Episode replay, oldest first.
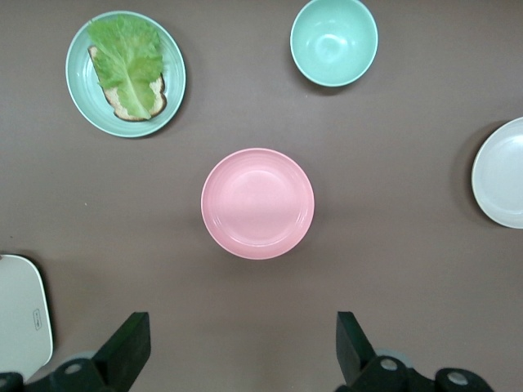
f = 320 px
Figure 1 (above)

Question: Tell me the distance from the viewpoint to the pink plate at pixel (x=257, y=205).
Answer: 577 mm.

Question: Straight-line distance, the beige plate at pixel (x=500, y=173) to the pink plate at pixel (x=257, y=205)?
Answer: 434 mm.

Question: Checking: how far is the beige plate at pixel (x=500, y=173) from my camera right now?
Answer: 556 mm.

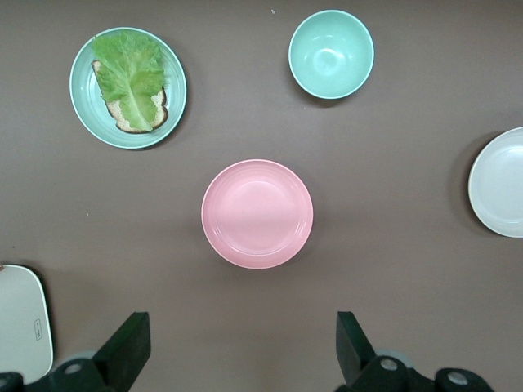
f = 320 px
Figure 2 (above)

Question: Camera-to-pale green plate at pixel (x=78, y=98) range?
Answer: 544 mm.

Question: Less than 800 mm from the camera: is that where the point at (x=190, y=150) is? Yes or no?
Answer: Yes.

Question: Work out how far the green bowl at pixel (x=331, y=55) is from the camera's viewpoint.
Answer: 534 mm.

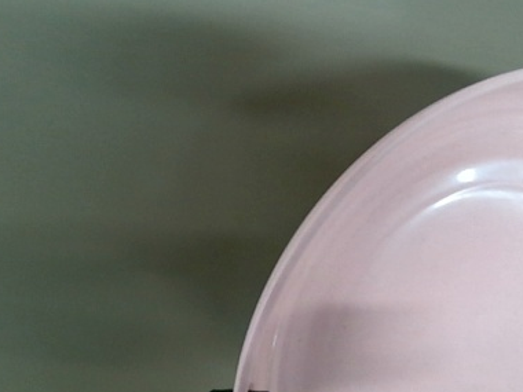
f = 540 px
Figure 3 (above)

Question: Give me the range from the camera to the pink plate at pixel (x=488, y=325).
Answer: 206 mm.

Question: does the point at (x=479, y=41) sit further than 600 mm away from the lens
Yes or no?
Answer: No.

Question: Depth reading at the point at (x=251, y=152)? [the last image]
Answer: 277 mm.

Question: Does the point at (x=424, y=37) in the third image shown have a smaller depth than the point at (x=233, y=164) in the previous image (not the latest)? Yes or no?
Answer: Yes.

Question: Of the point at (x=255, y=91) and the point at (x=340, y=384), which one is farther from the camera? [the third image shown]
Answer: The point at (x=255, y=91).

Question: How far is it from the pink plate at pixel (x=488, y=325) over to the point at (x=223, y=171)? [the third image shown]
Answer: 146 mm.

